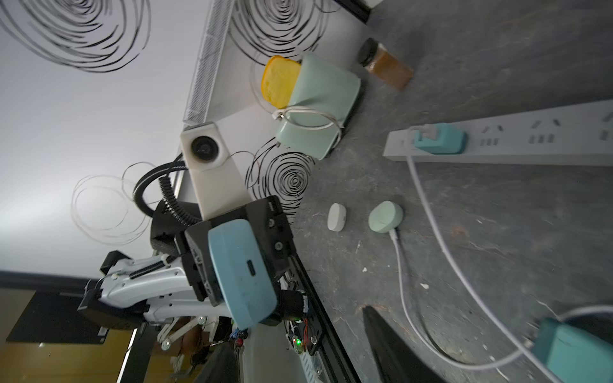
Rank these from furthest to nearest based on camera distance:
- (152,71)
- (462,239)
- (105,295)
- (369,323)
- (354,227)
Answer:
(152,71) → (354,227) → (105,295) → (462,239) → (369,323)

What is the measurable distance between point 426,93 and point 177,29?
0.58 metres

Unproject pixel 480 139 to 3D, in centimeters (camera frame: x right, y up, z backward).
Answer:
(22.7, 6.2, -27.3)

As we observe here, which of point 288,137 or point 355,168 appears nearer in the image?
point 355,168

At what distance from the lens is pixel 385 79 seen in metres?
0.44

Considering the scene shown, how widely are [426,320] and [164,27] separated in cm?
75.7

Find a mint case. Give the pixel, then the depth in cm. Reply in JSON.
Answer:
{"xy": [387, 216], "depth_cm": 36.7}

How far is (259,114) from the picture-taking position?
2.180 ft

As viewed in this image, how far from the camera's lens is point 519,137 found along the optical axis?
0.24m

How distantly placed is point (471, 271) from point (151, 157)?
726mm

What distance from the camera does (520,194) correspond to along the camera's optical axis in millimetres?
237

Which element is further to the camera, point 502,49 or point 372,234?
point 372,234

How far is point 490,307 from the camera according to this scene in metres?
0.24

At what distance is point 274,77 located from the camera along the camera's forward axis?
52.7cm

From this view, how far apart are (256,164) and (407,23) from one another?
20.75 inches

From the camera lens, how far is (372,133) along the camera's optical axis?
49.2 cm

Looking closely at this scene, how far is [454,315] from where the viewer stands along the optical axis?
26.4 cm

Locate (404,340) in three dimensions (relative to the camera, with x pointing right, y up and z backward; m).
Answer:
(0.034, -0.046, -0.072)
